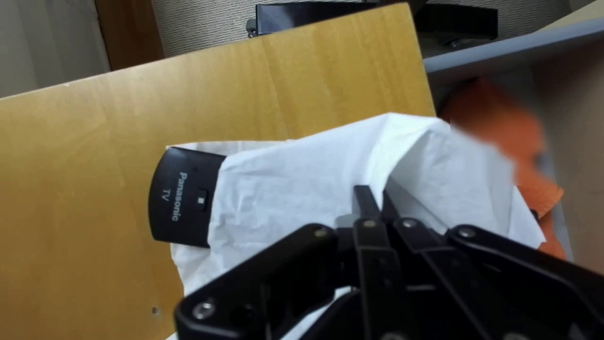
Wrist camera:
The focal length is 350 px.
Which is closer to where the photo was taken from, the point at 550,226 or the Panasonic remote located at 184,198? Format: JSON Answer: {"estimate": "Panasonic remote located at 184,198"}
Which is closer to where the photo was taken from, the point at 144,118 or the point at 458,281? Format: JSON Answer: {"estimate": "point at 458,281"}
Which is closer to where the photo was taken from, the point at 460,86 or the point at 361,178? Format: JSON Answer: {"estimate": "point at 361,178"}
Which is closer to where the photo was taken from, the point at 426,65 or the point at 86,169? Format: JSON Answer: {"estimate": "point at 86,169"}
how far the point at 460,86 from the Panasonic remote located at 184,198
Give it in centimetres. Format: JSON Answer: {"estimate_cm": 37.8}
